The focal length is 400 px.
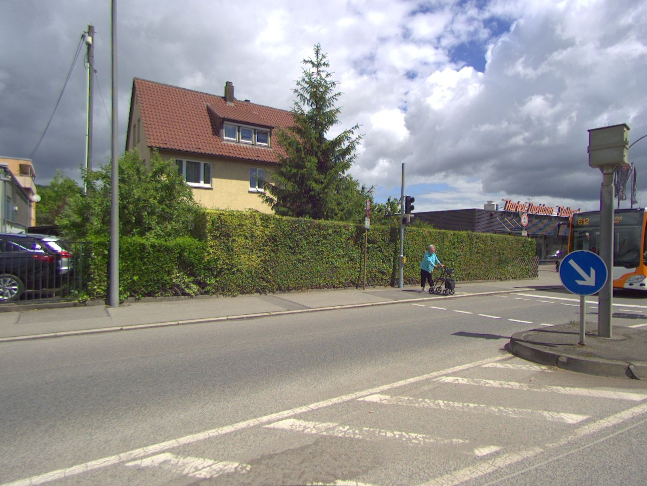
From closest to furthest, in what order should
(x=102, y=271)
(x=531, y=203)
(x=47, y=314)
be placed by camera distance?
(x=47, y=314), (x=102, y=271), (x=531, y=203)

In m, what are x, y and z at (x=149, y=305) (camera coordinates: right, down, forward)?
(-3.85, 1.34, 8.76)

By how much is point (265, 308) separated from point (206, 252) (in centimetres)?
237

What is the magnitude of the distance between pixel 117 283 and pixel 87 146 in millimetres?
3596

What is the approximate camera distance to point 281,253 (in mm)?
11456

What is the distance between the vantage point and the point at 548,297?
39.1ft

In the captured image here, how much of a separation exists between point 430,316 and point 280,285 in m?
4.77

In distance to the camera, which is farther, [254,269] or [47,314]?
[254,269]

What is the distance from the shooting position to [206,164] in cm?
2365

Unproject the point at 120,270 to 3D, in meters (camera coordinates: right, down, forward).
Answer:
(-4.68, 0.61, 9.08)

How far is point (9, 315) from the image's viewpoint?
7426mm

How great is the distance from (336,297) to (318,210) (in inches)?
216

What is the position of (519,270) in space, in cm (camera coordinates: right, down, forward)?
(941, 128, 1926)

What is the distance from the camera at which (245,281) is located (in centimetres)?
1093

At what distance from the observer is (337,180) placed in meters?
17.9

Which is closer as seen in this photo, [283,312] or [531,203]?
[283,312]

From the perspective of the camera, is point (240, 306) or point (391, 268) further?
point (391, 268)

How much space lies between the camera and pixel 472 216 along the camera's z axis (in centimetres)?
3090

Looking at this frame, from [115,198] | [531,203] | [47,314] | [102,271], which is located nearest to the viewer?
[47,314]

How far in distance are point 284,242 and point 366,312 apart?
3.71m

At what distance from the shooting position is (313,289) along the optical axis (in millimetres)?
12125

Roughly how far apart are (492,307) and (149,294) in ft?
27.5

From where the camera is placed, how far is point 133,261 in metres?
9.20
